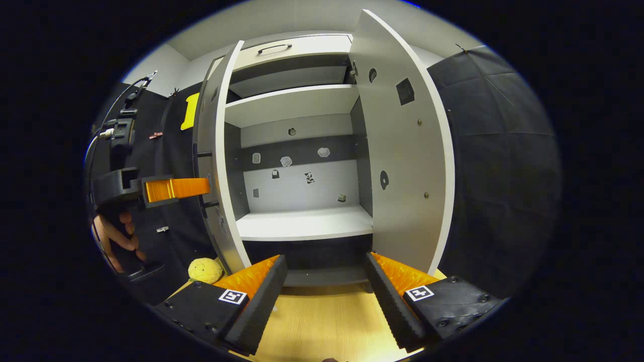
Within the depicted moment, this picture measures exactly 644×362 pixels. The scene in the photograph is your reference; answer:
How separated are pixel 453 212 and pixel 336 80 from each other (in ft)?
3.11

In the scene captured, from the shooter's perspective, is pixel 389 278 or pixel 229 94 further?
pixel 229 94

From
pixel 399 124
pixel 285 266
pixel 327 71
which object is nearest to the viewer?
pixel 285 266

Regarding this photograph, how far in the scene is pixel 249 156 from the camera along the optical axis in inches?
24.44

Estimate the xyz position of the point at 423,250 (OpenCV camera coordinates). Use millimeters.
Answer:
(131, 97, 164)

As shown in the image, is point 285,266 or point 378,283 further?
point 285,266

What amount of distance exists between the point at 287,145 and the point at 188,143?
60.1 centimetres

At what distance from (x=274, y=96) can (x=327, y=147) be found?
0.31 metres

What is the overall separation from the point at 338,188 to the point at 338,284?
412 millimetres

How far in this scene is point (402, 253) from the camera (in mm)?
226

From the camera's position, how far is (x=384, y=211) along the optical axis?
0.31 meters

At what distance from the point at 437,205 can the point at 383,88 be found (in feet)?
0.75

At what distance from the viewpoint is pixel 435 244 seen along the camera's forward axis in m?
0.14

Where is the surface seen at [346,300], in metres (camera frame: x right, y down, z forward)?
(0.085, 0.476, 0.438)

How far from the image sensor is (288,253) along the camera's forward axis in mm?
614

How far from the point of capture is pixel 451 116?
566mm

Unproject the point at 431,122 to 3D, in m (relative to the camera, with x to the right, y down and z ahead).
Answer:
(0.114, -0.075, 0.129)

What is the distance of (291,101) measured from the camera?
432 mm

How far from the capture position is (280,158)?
0.62 m

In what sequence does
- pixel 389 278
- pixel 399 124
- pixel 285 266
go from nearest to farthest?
pixel 389 278, pixel 285 266, pixel 399 124

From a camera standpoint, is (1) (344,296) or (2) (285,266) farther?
(1) (344,296)

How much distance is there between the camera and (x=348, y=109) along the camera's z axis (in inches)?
21.68

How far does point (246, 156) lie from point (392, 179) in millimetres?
588
